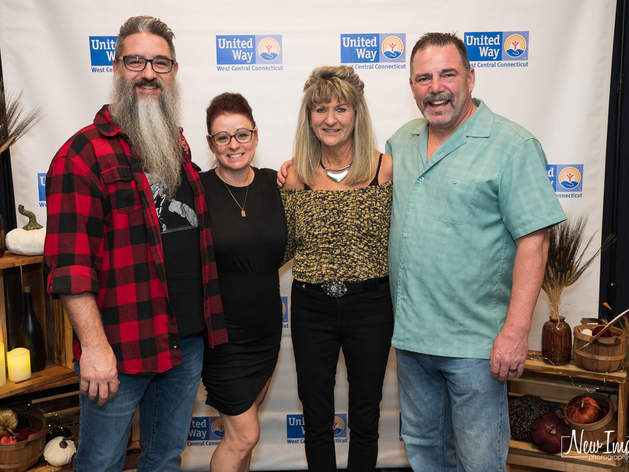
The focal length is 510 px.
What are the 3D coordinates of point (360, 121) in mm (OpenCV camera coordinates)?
(180, -449, 2004)

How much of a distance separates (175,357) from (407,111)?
1.81 m

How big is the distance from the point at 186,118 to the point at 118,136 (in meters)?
1.13

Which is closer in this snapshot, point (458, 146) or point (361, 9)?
point (458, 146)

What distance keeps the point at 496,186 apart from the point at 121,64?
1300mm

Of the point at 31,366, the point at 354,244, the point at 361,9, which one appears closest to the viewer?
the point at 354,244

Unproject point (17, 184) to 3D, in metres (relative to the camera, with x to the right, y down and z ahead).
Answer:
(-1.57, -0.27, 2.66)

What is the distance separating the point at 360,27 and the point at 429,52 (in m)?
1.09

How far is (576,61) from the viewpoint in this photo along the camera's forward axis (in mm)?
2690

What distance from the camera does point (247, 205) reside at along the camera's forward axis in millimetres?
1939

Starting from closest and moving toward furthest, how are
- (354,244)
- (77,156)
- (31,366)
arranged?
(77,156)
(354,244)
(31,366)

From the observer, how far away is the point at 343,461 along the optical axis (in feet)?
9.52

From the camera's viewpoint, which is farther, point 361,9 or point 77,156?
point 361,9

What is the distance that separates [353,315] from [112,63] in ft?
6.08

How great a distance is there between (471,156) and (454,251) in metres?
0.32

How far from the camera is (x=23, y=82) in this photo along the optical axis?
102 inches

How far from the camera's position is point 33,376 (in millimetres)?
2240

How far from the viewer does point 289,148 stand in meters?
2.78

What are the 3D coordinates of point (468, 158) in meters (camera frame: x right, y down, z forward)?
(0.51, -0.26, 1.70)

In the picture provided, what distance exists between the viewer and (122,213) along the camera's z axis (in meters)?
1.56

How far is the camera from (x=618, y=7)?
2786 millimetres

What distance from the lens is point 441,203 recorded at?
67.7 inches
